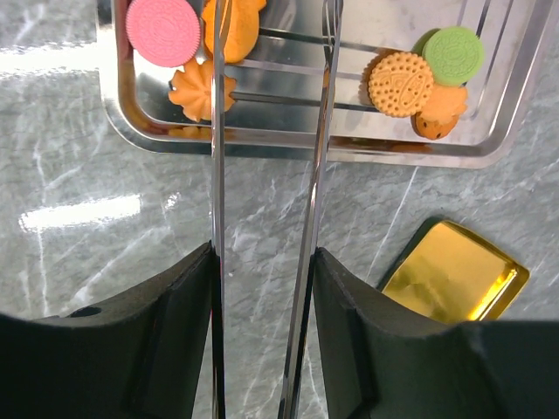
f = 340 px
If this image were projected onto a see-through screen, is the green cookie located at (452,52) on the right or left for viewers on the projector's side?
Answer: right
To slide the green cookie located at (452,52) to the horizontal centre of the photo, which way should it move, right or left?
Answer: left
